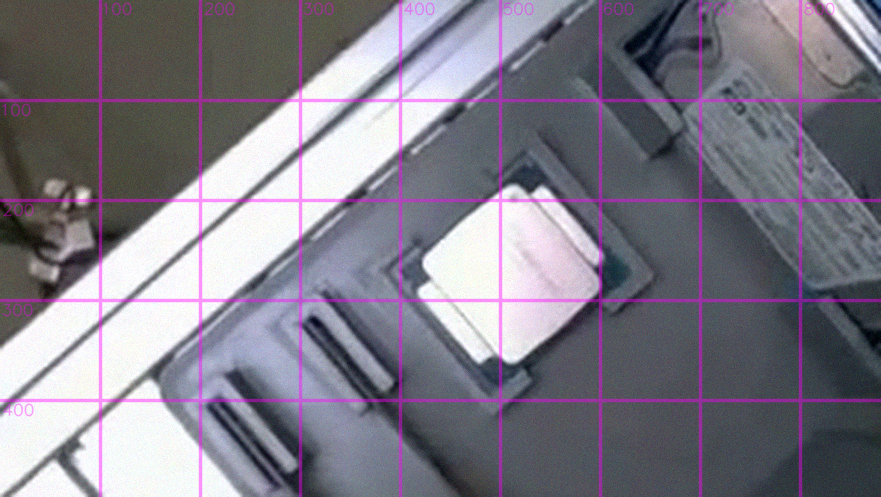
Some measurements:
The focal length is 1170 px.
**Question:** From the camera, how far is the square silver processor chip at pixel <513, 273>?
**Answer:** Its depth is about 33.7cm.

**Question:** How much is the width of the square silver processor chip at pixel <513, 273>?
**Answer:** The square silver processor chip at pixel <513, 273>: about 4.8cm.

